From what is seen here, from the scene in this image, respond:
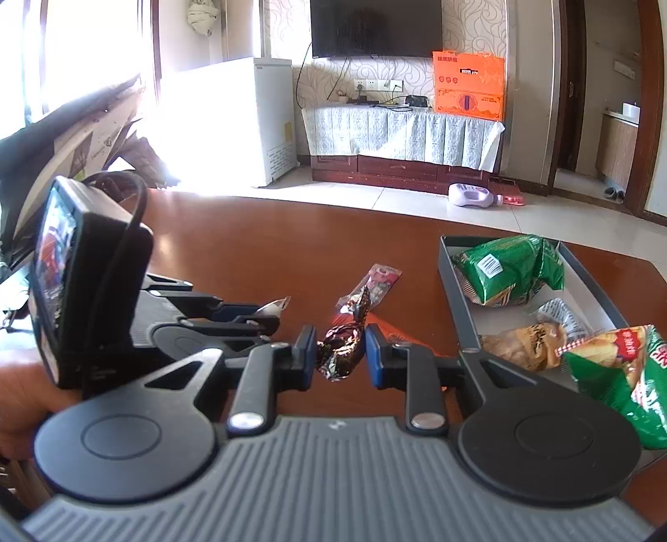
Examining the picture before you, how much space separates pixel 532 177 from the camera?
1927 mm

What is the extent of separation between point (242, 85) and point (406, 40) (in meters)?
1.145

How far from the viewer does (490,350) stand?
21.5 centimetres

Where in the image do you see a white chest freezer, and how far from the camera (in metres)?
(258, 120), 1.794 metres

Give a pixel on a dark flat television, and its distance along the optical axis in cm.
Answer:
(376,28), 172.2 cm

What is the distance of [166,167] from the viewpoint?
1342mm

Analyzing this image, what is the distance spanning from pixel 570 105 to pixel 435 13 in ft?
7.254

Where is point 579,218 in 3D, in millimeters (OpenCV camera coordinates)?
(1607, -256, 1601)

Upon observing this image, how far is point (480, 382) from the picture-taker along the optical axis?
0.070 metres

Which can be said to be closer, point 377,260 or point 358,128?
point 377,260

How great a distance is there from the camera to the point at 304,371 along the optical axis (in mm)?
88

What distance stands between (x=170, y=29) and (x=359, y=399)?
2.885 m

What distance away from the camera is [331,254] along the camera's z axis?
39.8 centimetres

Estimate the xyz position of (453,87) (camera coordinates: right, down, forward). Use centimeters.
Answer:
(65.6, -96.9, 149.9)

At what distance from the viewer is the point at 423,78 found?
188.7 centimetres

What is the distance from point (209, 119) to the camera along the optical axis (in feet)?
6.189

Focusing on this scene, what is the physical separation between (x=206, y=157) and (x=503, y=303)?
7.452 feet

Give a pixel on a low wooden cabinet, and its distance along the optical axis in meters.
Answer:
[402,166], 1.867 meters
